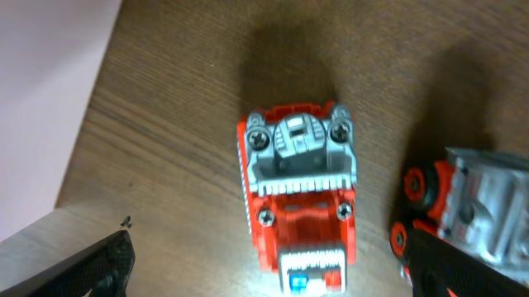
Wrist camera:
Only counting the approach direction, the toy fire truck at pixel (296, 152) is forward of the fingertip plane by 0.045 m.
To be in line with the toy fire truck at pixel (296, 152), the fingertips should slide 0.016 m to the right.
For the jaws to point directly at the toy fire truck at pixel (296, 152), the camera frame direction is up.
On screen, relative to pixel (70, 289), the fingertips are higher.
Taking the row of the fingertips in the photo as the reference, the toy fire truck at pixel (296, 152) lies above it.
